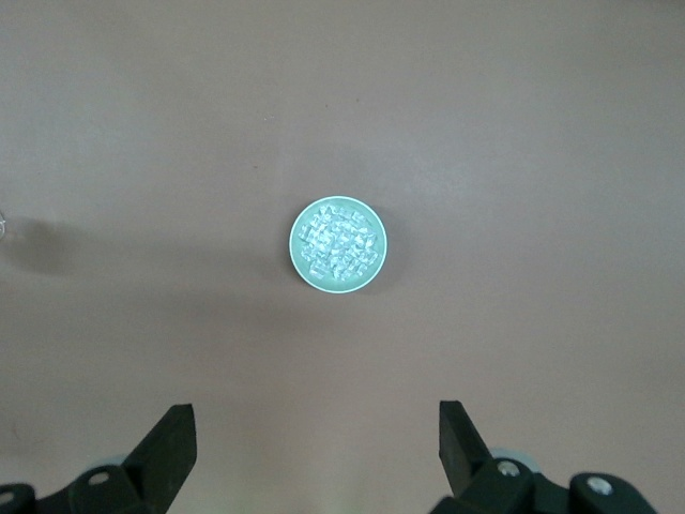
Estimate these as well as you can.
For the fingertips to be even with the green bowl located at (x=329, y=284), the arm must advance 17.1in.
